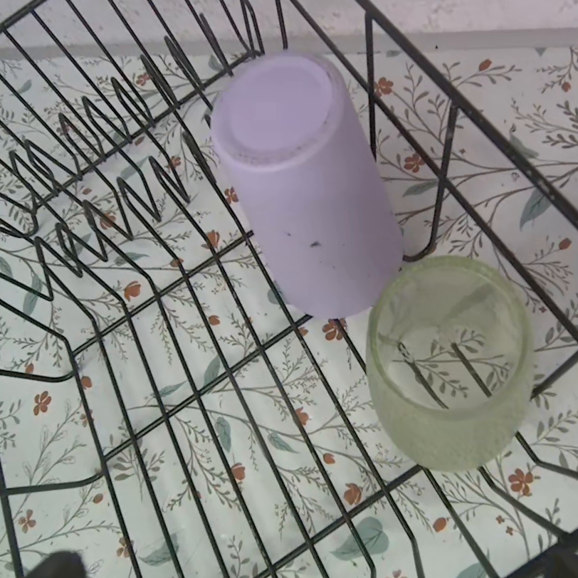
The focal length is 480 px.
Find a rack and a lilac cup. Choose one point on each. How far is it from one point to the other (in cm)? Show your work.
Rack: pixel (101, 300), depth ≈ 38.9 cm
Lilac cup: pixel (290, 146), depth ≈ 19.1 cm
Offset in the image plane ≈ 17.4 cm
Depth offset = 38.9 - 19.1 = 19.8 cm
Straight-line distance = √(offset in the image plane² + depth offset²) = √(17.4² + 19.8²) = 26.4 cm
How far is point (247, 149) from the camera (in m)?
0.197
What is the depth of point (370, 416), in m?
0.302
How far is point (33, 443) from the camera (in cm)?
36.0
